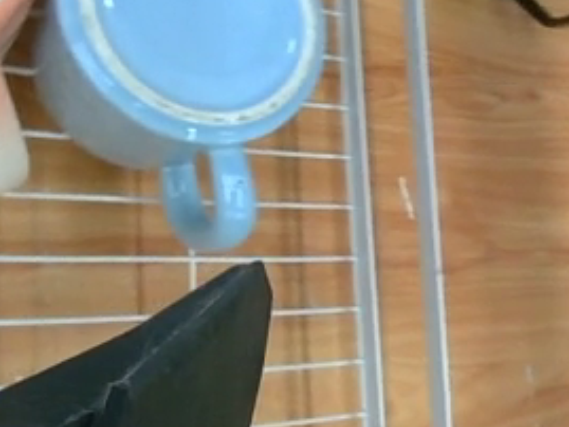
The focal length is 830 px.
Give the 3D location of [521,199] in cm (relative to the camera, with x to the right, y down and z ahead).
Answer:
(15.8, -0.9, 53.8)

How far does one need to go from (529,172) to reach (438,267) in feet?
0.69

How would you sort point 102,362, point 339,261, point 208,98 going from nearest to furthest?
point 102,362 < point 208,98 < point 339,261

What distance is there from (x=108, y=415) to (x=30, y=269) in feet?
1.08

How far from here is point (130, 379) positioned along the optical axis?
0.322ft

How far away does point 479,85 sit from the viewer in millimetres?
536

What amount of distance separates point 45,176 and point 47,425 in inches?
13.47

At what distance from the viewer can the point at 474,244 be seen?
1.695ft

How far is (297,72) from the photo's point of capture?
328 millimetres

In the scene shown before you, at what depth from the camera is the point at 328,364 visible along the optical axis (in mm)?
458

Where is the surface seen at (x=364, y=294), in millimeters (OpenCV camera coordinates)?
(41, 41, 416)

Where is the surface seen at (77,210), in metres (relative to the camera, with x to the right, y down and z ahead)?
(-0.096, -0.002, 0.417)

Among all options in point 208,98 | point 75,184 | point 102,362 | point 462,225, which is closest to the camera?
point 102,362

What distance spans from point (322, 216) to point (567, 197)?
0.20 metres

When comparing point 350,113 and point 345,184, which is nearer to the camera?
point 350,113

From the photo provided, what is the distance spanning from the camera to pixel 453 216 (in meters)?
0.51

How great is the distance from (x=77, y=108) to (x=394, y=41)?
0.794ft

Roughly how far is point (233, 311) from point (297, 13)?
0.728 ft

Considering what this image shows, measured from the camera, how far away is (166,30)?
1.014 feet

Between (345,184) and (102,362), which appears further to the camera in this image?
(345,184)

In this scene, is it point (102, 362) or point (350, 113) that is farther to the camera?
point (350, 113)

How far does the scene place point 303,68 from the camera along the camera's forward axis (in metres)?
0.33

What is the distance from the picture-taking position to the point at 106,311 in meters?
0.42
